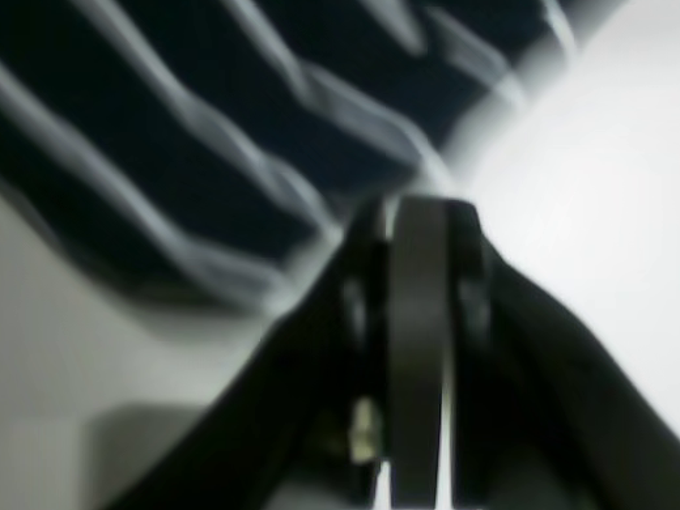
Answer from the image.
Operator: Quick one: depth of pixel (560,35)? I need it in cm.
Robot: 20.7 centimeters.
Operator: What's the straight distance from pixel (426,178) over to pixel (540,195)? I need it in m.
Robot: 0.033 meters.
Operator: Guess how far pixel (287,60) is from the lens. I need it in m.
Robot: 0.212 meters.
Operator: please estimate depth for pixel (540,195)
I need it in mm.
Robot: 203 millimeters.
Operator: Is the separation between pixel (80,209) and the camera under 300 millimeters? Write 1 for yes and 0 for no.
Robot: 1
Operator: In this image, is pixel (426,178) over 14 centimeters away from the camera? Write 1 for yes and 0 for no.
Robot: 1
